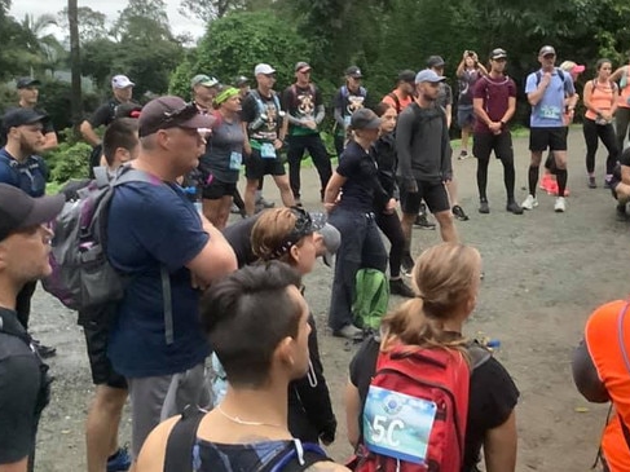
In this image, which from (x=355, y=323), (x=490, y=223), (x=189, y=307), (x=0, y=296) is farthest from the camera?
(x=490, y=223)

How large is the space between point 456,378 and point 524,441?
8.49 ft

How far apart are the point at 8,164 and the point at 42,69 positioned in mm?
40162

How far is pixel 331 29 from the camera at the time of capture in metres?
23.8

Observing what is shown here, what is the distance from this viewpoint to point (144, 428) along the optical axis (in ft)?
12.1

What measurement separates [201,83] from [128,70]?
35.2 meters

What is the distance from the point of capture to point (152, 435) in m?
2.09

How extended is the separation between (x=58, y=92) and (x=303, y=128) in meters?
33.8

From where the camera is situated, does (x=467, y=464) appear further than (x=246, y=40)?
No

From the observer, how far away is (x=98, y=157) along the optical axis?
7537mm

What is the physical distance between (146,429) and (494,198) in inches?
355

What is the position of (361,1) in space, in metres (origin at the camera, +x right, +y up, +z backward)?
(1.40, 7.04, -24.39)

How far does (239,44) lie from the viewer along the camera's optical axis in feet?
73.8

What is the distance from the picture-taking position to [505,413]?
2.73 metres

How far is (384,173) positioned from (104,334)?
4013 mm

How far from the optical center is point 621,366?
8.53ft

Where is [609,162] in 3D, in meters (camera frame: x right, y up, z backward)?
(4.31, 1.08, -11.81)

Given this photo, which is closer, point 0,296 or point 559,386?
point 0,296

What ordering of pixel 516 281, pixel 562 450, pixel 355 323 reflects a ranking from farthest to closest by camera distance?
pixel 516 281 > pixel 355 323 > pixel 562 450

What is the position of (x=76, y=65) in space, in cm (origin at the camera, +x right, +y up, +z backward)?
(-1012, 726, -3462)

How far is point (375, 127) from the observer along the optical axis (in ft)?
21.9

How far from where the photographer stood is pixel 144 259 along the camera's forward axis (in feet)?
11.3
